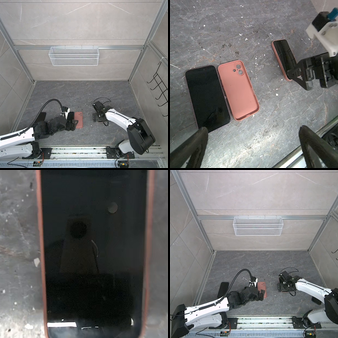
camera depth of the cased phone @ (93, 225) (centimetres): 13.3
point (105, 261) z-depth (centimetres): 13.5
point (86, 175) depth estimate (centimetres): 13.0
camera-to-point (107, 242) distance (centimetres): 13.4
d(the cased phone @ (93, 225), point (107, 242)) (centimetres): 1.5
real distance point (66, 172) to point (86, 175) (centimetres): 1.4
